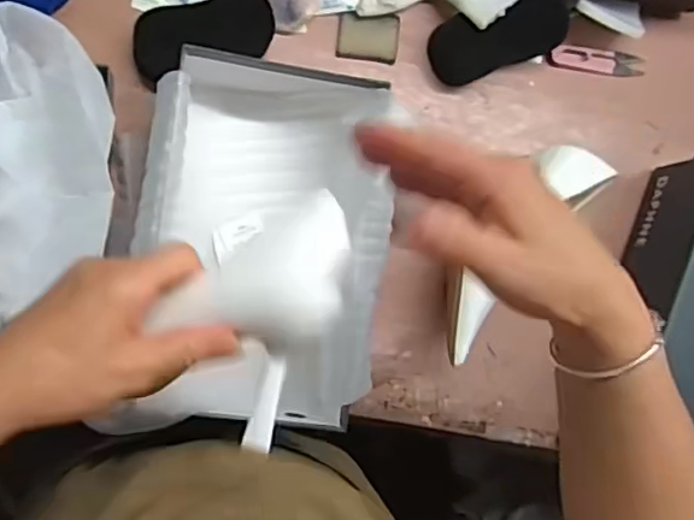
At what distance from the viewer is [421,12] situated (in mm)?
682

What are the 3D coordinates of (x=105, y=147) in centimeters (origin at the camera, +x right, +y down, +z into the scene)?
(-20.1, -9.4, 54.3)

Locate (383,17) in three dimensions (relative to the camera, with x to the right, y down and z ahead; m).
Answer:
(0.032, -0.234, 0.669)

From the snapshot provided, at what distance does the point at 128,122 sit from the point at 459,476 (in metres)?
0.66

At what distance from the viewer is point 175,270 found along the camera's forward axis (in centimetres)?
33.1

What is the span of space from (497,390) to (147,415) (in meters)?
0.35

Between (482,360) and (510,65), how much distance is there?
0.956 feet

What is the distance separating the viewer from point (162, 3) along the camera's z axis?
624 millimetres

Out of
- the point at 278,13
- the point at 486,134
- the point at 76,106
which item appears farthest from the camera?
the point at 486,134

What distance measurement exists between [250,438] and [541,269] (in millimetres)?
168

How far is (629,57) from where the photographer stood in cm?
73.2

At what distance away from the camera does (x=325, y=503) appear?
380mm

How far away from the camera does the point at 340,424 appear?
572 mm

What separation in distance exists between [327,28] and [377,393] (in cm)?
35.5

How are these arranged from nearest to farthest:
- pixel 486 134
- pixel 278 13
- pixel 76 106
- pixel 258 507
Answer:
pixel 258 507, pixel 76 106, pixel 278 13, pixel 486 134

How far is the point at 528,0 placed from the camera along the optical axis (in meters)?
0.66

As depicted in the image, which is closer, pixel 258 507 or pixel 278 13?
pixel 258 507

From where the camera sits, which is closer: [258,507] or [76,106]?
[258,507]

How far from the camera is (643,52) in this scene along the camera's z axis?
740mm

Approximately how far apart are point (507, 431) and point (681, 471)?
316mm

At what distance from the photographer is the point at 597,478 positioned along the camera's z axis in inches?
15.39

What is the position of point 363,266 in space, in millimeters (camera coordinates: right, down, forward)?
(11, 6, 563)

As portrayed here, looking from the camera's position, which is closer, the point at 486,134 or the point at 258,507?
the point at 258,507
